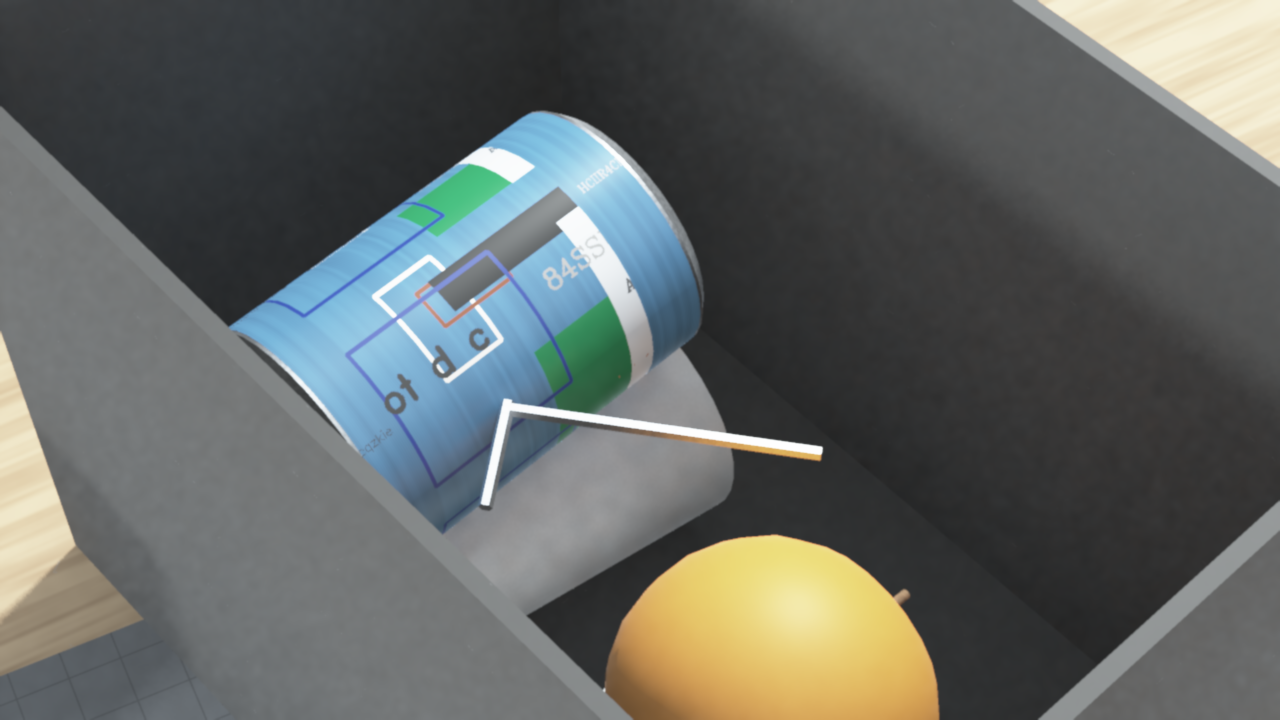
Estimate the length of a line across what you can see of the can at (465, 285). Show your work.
Physical size ≈ 6.7 cm
Opposite edges: (401, 204), (564, 410)
Size in the image = sqrt((564 - 401)^2 + (410 - 204)^2) = 263 px
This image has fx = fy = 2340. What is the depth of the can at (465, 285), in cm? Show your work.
Distance = focal length * physical size / size in the image = 2340 * 6.7 / 263 = 59.6 cm
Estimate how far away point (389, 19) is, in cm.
65.5
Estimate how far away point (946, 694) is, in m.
0.678
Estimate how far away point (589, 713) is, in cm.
43.3
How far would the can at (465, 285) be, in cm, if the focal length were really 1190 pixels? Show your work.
Distance = focal length * physical size / size in the image = 1190 * 6.7 / 263 = 30.3 cm
